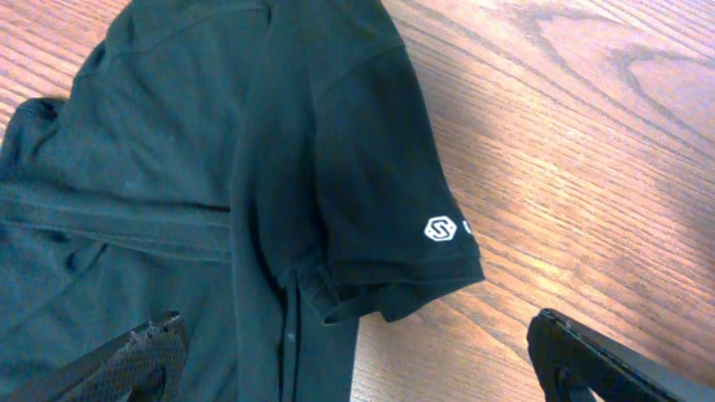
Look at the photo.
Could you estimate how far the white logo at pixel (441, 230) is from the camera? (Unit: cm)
22.9cm
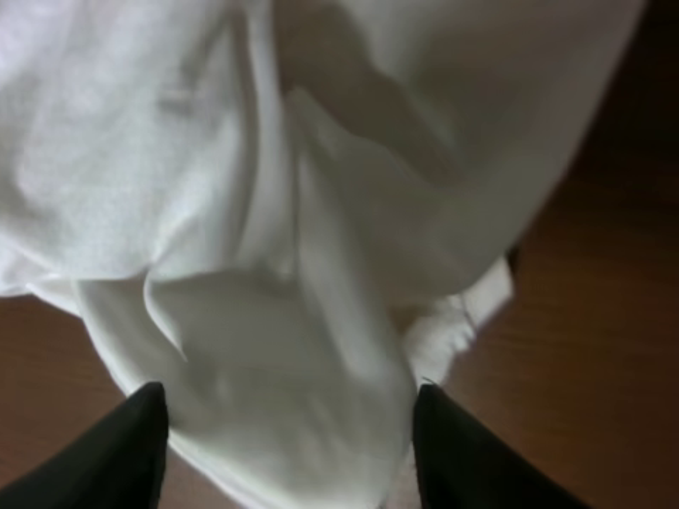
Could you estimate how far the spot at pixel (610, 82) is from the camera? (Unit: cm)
13.4cm
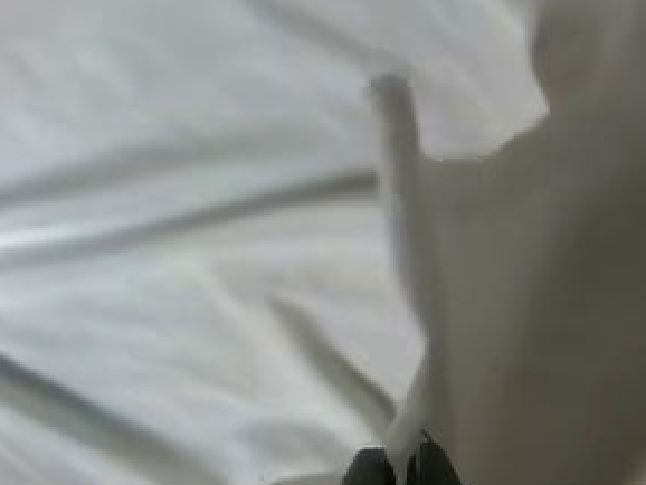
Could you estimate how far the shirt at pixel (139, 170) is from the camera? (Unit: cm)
30.0cm
